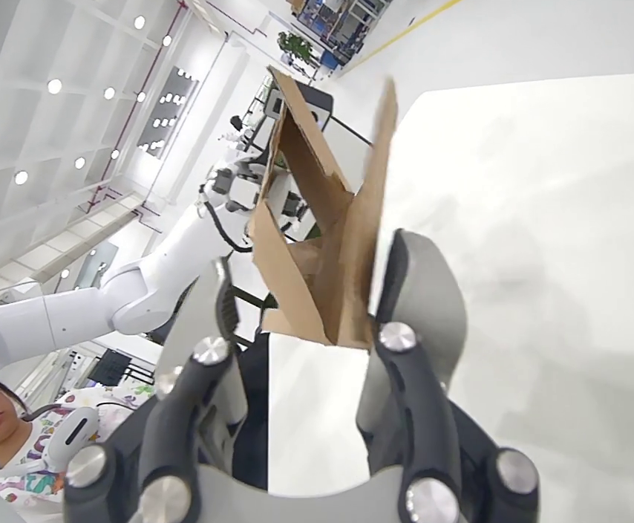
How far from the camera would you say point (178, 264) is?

Approximately 50.9 cm.

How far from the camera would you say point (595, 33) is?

Approximately 116.7 cm.

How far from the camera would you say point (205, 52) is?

Approximately 582.2 cm.

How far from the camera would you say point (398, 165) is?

Approximately 60.4 cm.

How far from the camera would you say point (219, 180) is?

Approximately 33.9 cm.

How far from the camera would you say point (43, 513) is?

Approximately 70.5 cm.

